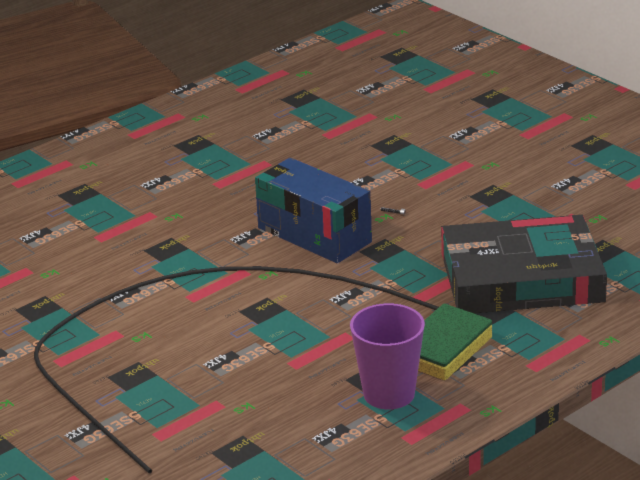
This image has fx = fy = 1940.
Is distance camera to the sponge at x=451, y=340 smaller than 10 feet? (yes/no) yes
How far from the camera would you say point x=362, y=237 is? Point x=362, y=237 sits about 7.9 feet away.
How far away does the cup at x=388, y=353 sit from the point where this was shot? Its depth is about 6.8 feet.
